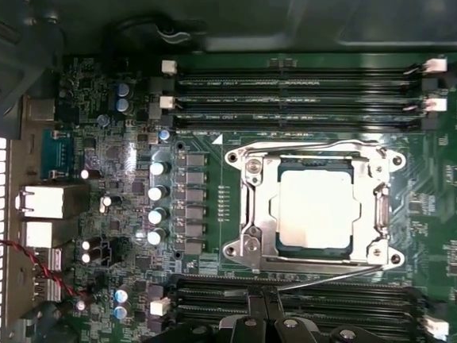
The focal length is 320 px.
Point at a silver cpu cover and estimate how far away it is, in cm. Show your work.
Pixel: (301, 203)
Opposite edges: (241, 205), (389, 207)
Size in the image = sqrt((389 - 241)**2 + (207 - 205)**2) = 148 px
Real size ~ 8.2 cm
Depth = focal length * real size / size in the image = 320 * 8.2 / 148 = 17.7 cm
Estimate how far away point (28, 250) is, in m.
0.178
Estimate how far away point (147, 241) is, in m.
0.193
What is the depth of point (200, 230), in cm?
18.4
